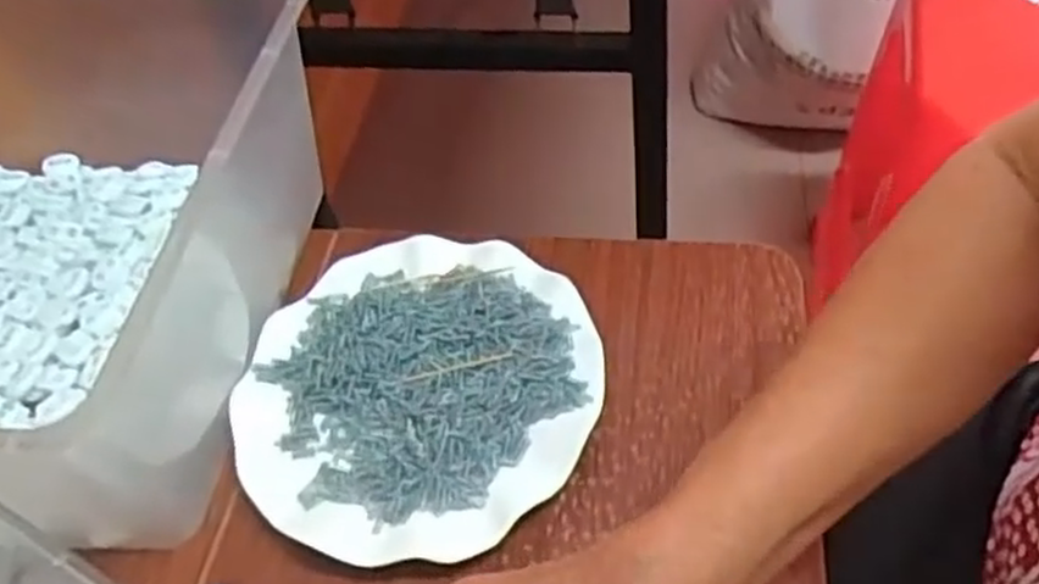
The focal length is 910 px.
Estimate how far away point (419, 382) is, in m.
0.461
